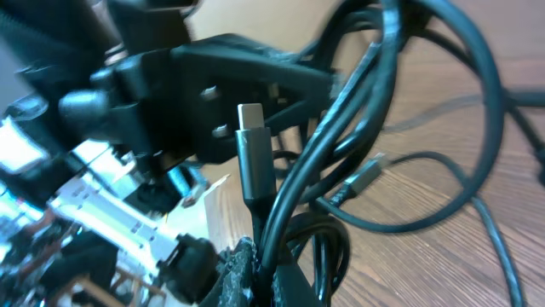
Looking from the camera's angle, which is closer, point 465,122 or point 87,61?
point 87,61

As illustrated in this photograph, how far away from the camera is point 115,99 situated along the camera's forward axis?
13.2 centimetres

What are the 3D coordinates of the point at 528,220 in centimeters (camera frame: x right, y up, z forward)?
(31.3, -8.3, 33.3)

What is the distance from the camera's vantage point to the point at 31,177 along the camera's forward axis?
1.213ft

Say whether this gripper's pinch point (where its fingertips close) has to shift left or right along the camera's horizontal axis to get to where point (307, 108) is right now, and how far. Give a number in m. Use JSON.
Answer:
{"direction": "right", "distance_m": 0.018}

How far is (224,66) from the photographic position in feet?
0.438

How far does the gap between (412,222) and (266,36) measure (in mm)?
778

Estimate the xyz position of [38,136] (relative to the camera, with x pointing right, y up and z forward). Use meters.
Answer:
(-0.184, 0.012, 0.218)

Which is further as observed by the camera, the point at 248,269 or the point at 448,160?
the point at 448,160

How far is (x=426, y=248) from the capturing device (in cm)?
37.8

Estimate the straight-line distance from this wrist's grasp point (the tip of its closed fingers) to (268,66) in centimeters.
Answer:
8.3

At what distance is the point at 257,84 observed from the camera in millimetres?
140

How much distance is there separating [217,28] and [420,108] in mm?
656

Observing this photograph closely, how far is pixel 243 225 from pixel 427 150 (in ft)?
1.416

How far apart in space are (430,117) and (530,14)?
24.5 centimetres

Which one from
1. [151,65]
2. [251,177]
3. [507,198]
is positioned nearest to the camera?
[251,177]

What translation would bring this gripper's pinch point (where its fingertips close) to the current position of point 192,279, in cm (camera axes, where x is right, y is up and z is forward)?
(-11.4, -15.3, 31.2)

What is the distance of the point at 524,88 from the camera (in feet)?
1.656

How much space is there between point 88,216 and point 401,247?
457 millimetres

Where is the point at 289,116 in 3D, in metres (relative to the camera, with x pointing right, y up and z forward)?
(0.010, 0.018, 0.140)

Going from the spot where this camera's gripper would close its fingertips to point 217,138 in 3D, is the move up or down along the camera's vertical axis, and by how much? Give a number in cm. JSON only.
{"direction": "up", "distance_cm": 4.2}

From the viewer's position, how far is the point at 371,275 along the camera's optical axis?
15.49 inches

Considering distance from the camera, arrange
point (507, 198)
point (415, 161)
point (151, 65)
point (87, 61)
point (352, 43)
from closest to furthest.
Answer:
1. point (151, 65)
2. point (87, 61)
3. point (507, 198)
4. point (415, 161)
5. point (352, 43)

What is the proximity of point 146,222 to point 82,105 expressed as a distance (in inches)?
11.00

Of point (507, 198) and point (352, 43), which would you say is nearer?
point (507, 198)

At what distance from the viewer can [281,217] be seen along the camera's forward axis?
0.079m

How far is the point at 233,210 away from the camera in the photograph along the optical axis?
2.492ft
